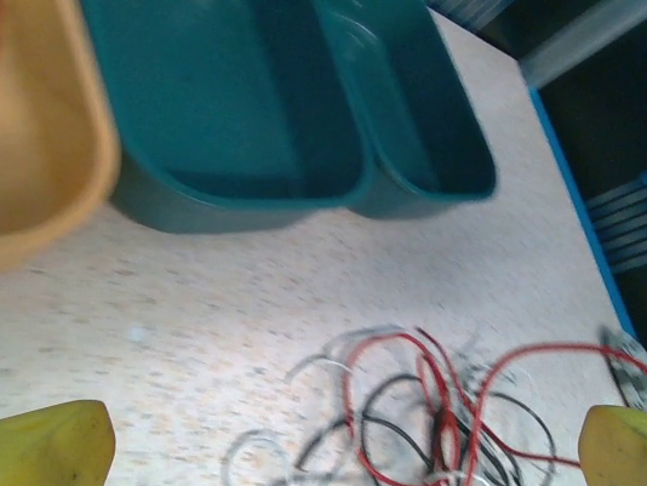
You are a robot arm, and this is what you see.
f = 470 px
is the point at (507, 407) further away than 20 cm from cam yes
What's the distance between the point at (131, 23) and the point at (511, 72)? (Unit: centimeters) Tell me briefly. Approximately 62 cm.
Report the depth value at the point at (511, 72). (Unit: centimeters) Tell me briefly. Estimated at 75 cm.
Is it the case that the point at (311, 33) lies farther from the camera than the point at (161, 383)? yes
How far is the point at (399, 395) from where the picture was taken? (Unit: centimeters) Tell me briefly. 33 cm.
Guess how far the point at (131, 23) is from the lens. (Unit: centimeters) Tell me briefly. About 31 cm from the camera.
